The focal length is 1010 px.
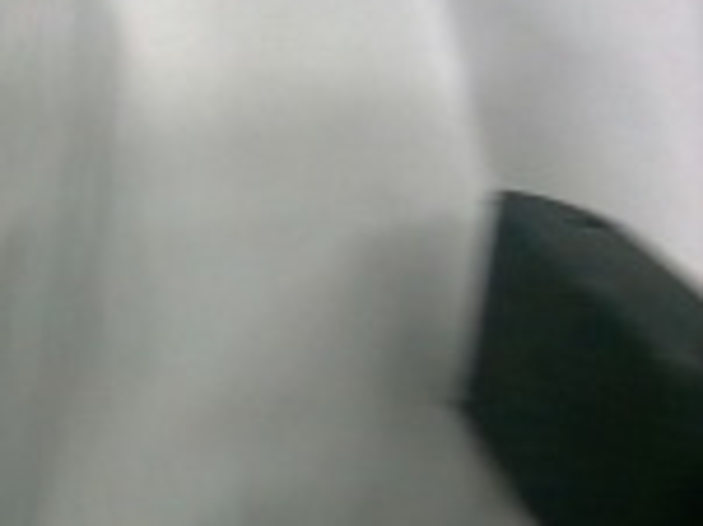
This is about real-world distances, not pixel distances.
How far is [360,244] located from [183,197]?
0.020m

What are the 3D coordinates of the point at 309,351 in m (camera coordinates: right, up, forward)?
(-0.005, -0.009, 0.106)

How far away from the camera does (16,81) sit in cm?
10.5

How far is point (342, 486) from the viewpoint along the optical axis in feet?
0.334

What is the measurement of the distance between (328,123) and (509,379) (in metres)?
0.036

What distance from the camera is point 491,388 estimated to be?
0.338 feet

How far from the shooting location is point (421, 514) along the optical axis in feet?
0.339

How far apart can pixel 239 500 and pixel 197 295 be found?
0.069 feet

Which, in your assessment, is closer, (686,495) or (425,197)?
(686,495)

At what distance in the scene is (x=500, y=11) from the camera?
0.132 m

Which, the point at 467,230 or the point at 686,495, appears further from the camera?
the point at 467,230

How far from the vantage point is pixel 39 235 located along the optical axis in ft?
0.323

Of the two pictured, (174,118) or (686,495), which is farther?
(174,118)

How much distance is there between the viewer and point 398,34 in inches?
4.95

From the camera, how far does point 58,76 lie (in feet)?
0.351

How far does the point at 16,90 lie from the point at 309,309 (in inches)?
1.55

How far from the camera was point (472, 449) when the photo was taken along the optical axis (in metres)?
0.107

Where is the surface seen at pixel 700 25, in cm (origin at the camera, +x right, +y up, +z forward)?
(4.3, 3.0, 14.0)

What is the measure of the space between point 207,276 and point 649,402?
0.045 m

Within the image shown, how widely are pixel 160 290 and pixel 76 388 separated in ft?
0.044

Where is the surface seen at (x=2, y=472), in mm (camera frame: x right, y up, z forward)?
(-32, -20, 91)
